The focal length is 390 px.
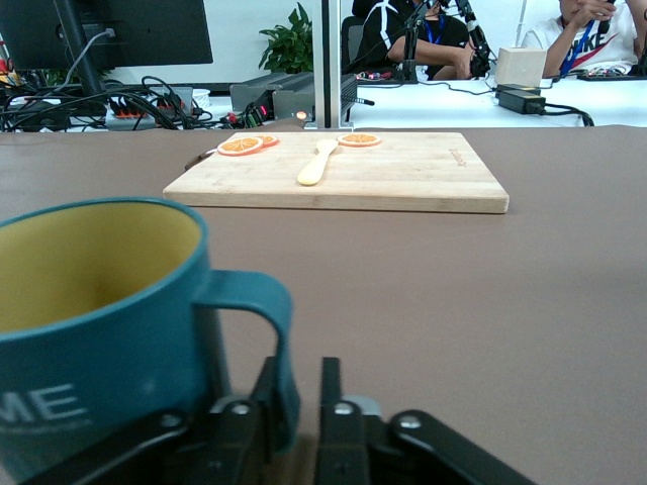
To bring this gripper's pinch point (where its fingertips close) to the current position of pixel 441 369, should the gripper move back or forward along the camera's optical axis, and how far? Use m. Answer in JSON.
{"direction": "forward", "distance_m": 0.034}

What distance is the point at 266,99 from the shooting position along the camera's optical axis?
0.738m

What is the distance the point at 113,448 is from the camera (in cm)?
10.1

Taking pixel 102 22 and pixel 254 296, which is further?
pixel 102 22

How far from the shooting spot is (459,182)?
0.381 m

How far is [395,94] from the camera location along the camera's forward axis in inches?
40.18

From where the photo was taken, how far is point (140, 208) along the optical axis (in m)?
0.147

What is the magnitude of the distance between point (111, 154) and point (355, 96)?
52.8 cm

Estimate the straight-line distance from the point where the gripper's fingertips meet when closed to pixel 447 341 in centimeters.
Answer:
9.4

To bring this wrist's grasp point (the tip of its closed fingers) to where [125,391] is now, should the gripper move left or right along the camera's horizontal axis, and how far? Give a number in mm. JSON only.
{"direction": "left", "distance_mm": 42}

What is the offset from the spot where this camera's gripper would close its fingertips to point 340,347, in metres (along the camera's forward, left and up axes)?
(0.050, -0.018, 0.007)

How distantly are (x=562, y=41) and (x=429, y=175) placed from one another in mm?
1546

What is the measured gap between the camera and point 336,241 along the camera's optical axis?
1.047 ft

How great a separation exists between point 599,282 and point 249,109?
0.610m

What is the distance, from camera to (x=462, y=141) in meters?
0.511

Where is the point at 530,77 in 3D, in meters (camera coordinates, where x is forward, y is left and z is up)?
(1.040, -0.545, 0.454)

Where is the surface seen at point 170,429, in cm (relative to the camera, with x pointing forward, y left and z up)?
(10.9, 4.4, -5.1)

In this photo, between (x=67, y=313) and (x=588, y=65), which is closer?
(x=67, y=313)

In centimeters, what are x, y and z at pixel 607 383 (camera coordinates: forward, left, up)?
(18.8, -13.6, -6.6)

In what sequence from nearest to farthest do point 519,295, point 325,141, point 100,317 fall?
point 100,317 → point 519,295 → point 325,141

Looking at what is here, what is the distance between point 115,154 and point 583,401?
2.003 feet

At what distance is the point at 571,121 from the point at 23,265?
2.641 ft

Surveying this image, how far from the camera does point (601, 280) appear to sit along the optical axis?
0.264m

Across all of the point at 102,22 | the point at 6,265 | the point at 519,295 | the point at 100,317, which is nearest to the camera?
the point at 100,317

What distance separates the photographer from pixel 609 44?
144.3 cm

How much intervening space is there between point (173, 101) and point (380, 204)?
562mm
